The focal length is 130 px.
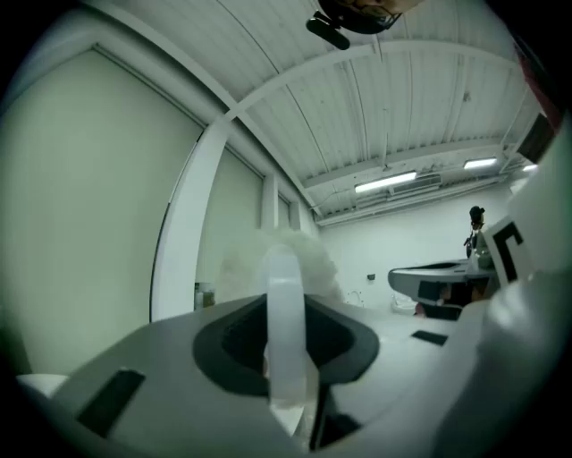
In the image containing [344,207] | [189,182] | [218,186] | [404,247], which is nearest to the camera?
[189,182]

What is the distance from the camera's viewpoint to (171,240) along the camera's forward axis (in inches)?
24.58

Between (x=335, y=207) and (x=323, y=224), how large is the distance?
0.590 m

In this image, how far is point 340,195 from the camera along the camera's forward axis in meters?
3.015

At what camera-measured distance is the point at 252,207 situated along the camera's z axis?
62.97 inches

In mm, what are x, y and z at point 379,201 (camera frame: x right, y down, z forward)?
(2276, -642, 2833)

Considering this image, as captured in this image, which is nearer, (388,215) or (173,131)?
(173,131)

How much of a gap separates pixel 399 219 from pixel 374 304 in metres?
2.144

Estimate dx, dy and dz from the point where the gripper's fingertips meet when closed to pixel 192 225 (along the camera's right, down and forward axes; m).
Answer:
(-0.598, -0.069, 0.653)

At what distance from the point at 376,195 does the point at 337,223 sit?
48.79 inches

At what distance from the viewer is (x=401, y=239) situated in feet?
8.599

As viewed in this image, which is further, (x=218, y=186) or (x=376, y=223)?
(x=376, y=223)

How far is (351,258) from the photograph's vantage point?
3069 millimetres

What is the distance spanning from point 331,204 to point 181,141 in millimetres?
3263

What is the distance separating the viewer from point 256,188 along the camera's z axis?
5.813ft

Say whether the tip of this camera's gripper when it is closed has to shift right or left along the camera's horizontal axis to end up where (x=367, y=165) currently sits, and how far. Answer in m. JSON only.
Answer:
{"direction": "right", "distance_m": 1.411}

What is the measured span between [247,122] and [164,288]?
5.536ft

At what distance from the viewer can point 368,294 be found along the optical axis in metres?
2.601

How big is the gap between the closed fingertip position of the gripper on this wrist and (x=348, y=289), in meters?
3.416

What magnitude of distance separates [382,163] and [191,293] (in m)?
2.674

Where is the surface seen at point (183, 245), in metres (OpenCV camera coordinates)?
(-0.601, 0.103, 0.686)

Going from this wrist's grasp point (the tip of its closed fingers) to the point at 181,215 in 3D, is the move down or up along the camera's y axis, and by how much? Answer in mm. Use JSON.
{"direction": "up", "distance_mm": 134}

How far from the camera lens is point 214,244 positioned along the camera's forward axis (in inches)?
41.02

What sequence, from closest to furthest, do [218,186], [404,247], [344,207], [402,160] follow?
[218,186], [402,160], [404,247], [344,207]

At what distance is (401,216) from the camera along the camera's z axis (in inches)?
108.58

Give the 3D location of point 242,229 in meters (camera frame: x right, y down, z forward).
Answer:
(-0.447, 0.012, 1.383)

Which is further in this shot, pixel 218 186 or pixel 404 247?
pixel 404 247
